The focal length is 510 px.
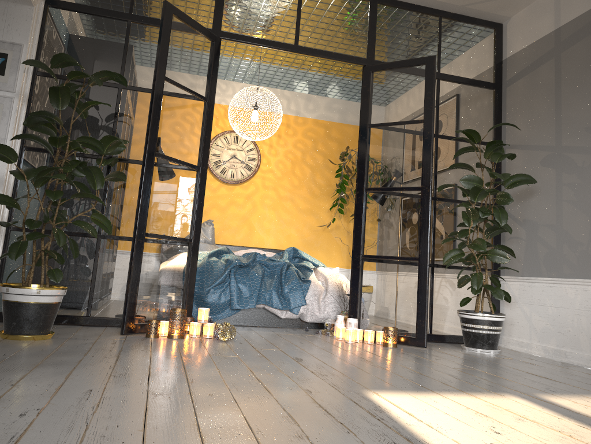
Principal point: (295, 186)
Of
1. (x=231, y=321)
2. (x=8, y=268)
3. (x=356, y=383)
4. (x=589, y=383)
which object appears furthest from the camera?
(x=231, y=321)

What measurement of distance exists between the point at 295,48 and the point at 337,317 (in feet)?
7.39

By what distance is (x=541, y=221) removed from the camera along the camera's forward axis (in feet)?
13.5

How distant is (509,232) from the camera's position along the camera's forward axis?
13.0 feet

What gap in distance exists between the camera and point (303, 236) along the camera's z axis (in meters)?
6.87

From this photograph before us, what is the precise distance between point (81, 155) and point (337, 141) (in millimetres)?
4086

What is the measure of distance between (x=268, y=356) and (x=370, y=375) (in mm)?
621

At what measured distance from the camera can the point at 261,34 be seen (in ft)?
14.0

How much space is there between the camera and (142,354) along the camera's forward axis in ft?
8.83

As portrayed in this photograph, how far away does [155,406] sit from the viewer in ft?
5.69

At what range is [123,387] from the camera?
6.46 feet

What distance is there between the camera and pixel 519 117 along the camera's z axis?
4529 mm

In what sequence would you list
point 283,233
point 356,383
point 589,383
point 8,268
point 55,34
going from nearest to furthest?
point 356,383 → point 589,383 → point 8,268 → point 55,34 → point 283,233

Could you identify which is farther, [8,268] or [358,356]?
[8,268]

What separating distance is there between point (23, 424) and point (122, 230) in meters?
2.40

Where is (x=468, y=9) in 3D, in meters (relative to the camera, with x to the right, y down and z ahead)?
(1.60, -1.64, 4.72)

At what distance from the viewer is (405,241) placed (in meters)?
4.02

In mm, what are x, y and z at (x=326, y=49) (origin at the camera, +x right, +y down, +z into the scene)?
(267, -1187, 4413)

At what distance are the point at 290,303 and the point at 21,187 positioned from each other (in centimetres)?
227

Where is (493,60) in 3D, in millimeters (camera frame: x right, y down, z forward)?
(1877, -1195, 4850)

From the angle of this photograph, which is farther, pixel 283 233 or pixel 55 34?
pixel 283 233

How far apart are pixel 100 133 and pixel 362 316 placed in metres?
2.48
